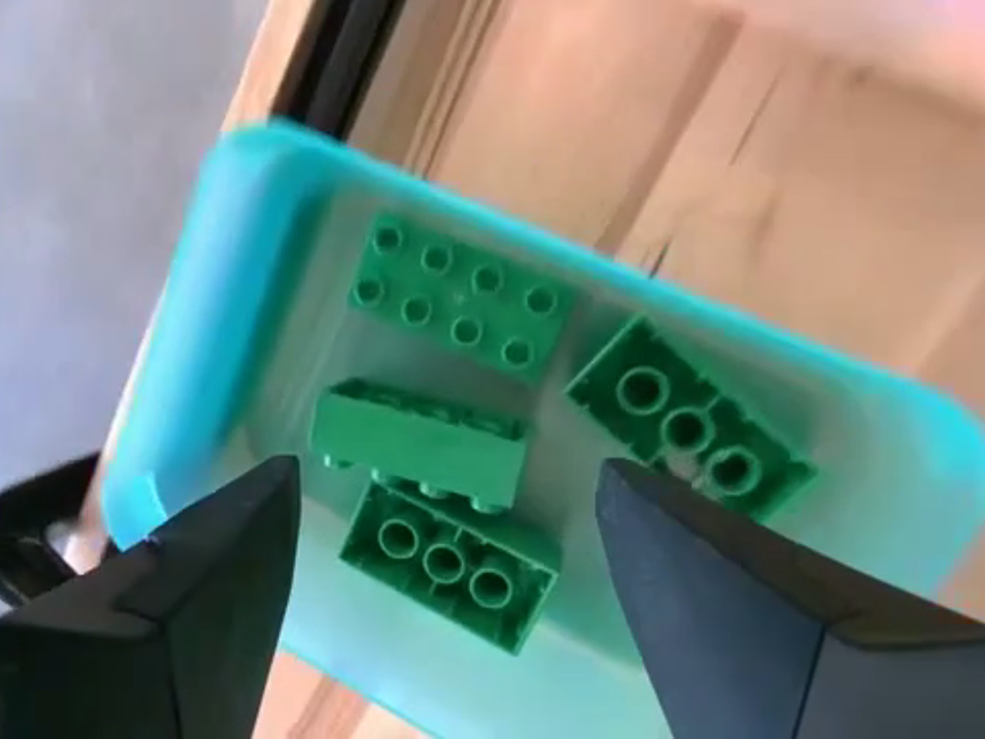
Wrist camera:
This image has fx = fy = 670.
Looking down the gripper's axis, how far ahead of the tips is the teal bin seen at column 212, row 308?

3.7 in

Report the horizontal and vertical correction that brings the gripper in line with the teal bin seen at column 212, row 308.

2.6 in to the left, 0.3 in up

